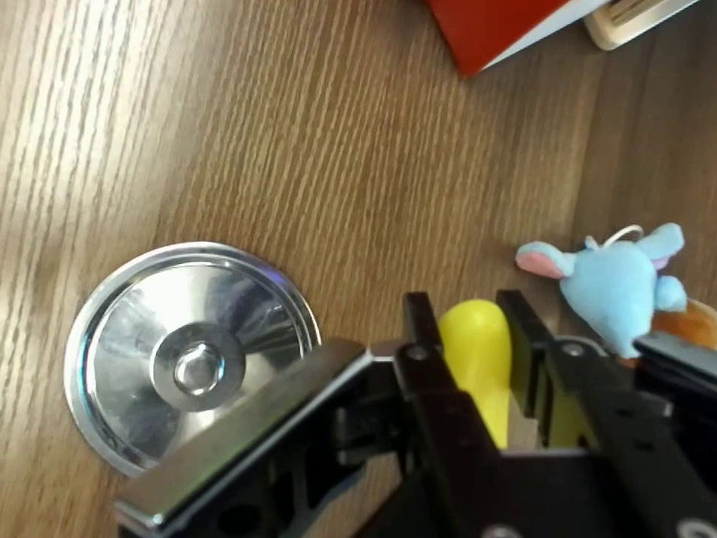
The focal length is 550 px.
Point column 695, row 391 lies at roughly 10.7 cm from the camera.
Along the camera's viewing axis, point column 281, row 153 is 22.9 cm out.
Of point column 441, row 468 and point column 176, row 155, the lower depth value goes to point column 441, row 468.
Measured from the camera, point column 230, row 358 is 22.2 cm away.
